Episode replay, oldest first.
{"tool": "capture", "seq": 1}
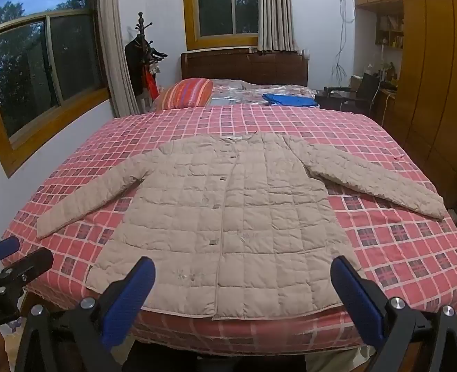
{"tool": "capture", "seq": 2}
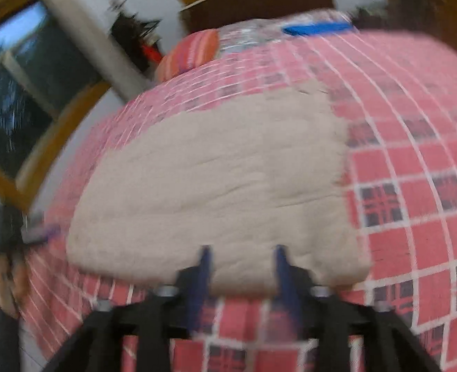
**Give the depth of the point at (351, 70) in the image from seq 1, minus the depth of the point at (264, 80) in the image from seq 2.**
216.9 cm

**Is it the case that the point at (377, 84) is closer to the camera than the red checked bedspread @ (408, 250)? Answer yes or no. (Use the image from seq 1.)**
No

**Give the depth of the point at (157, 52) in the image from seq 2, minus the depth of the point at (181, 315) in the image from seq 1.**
178.3 cm

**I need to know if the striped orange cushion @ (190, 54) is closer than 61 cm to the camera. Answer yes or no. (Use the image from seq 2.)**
No

